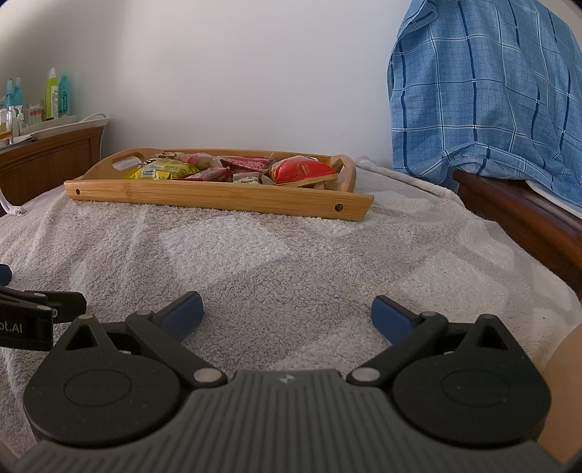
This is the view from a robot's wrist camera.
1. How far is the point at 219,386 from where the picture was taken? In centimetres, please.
Depth: 5.4 centimetres.
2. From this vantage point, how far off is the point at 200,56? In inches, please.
23.4 inches.
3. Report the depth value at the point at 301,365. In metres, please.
That's 0.121 metres.
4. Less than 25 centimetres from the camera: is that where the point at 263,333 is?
yes
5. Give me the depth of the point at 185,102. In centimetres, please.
Estimated at 64.8 centimetres.
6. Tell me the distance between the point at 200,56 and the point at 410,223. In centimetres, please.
Roughly 67.6 centimetres in a straight line.
